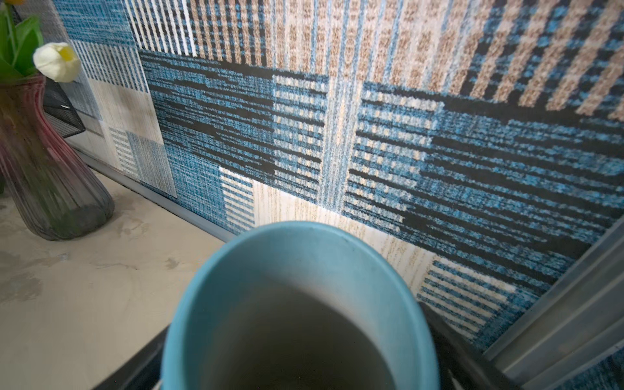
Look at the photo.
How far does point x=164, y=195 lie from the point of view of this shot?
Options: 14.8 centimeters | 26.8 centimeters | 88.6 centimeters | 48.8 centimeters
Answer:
48.8 centimeters
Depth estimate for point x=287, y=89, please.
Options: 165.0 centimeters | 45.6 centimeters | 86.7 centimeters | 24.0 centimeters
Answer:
24.0 centimeters
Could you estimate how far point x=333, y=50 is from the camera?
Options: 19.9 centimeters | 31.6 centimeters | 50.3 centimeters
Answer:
19.9 centimeters
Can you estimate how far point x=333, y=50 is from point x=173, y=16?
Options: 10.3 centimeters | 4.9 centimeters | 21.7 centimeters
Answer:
21.7 centimeters
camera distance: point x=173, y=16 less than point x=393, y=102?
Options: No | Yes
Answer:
No
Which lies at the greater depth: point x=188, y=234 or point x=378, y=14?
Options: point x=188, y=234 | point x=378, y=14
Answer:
point x=188, y=234
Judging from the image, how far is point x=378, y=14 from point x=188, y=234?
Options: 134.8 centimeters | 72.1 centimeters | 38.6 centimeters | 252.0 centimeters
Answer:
38.6 centimeters
